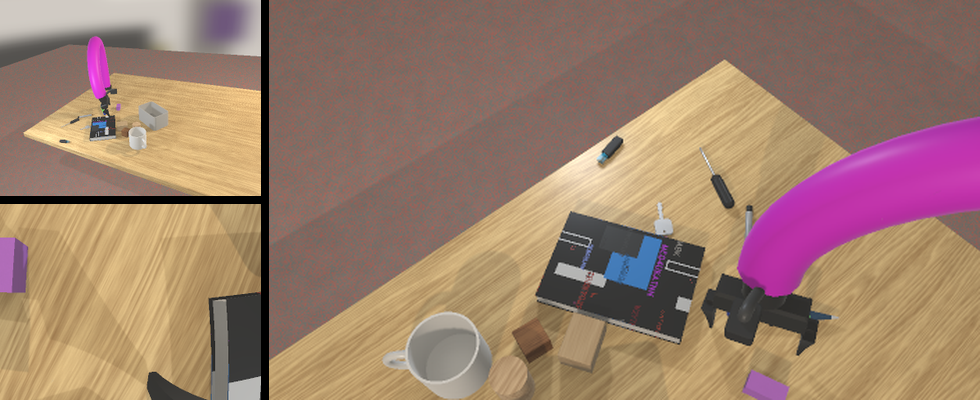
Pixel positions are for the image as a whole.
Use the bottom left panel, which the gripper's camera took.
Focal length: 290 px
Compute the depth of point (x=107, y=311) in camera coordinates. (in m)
Point (x=107, y=311) sits about 0.143 m away.
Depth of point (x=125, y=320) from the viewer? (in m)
Its depth is about 0.144 m.
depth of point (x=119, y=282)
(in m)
Estimated at 0.143 m.
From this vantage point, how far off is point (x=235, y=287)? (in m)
0.152 m or so.
